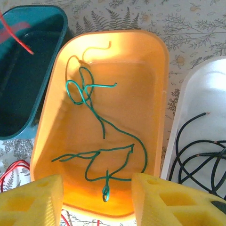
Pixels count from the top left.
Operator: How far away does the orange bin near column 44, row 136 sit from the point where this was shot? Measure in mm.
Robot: 262 mm
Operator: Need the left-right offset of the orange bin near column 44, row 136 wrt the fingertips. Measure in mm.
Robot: left 72 mm
